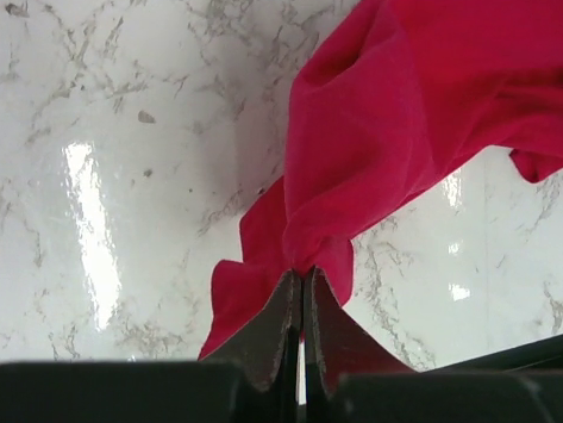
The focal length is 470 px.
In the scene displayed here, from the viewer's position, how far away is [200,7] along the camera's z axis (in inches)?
11.19

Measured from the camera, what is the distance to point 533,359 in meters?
0.392

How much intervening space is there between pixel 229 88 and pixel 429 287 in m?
0.207

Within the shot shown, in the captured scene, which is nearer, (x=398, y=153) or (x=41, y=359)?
(x=398, y=153)

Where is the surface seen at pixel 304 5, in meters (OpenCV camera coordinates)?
(0.015, -0.131, 0.298)

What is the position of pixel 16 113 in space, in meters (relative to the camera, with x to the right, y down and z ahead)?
(-0.150, -0.055, 0.271)

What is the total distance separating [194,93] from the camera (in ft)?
0.955

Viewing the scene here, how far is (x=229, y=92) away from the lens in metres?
0.296

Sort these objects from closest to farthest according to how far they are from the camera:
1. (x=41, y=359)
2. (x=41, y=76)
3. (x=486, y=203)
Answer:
(x=41, y=76), (x=41, y=359), (x=486, y=203)

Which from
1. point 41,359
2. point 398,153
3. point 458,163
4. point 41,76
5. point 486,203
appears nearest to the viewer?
point 398,153

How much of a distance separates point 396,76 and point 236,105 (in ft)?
0.336

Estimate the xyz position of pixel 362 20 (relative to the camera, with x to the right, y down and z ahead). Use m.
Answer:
(0.051, -0.120, 0.292)

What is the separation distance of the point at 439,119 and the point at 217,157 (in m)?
0.152

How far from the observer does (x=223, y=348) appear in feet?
0.283

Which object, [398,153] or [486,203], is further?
[486,203]

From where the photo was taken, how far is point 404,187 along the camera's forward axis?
266 millimetres

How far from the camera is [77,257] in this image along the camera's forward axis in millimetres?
291

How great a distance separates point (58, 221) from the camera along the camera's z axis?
28.5cm

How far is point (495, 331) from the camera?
1.229 ft

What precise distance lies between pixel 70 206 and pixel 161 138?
0.221ft

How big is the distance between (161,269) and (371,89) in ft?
0.563

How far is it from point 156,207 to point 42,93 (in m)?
0.090

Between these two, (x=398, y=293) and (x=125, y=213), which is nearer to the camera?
(x=125, y=213)
